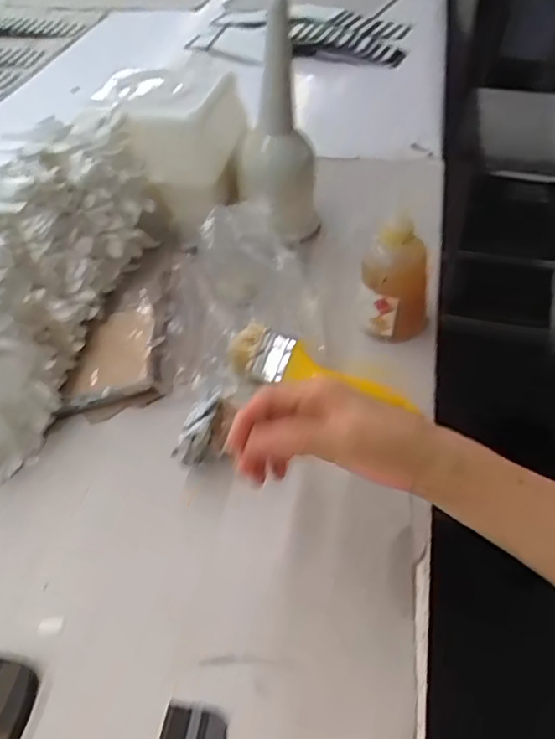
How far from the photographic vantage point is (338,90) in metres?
1.147

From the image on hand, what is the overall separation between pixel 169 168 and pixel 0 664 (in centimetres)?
47.4

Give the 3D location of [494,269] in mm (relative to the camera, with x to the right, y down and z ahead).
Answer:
(605, -281, 1648)

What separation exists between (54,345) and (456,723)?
0.532 meters

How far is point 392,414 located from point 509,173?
97.0 cm

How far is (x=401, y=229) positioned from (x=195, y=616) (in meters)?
0.349

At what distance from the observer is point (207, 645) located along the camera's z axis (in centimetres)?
39.8

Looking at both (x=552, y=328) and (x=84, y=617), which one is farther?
(x=552, y=328)

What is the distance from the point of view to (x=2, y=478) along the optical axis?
0.505 metres

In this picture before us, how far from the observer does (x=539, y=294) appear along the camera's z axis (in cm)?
165.5

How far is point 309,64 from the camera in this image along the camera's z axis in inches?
43.33

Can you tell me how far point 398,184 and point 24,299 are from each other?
20.17 inches

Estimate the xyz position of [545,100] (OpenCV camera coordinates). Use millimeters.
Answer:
(604, -609, 1325)

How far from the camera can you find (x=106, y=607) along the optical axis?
0.417 meters

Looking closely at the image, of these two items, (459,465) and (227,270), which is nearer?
(459,465)

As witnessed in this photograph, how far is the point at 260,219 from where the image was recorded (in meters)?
0.595

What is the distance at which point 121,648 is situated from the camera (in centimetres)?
40.1

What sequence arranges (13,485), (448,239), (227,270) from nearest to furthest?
(13,485), (227,270), (448,239)

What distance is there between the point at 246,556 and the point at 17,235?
0.339 metres

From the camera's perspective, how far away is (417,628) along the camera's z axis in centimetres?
39.5

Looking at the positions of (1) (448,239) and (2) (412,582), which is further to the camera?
(1) (448,239)

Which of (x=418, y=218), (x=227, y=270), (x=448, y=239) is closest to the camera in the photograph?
(x=227, y=270)

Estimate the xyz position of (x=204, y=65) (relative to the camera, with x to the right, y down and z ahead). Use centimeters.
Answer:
(-15.5, -64.1, 122.8)
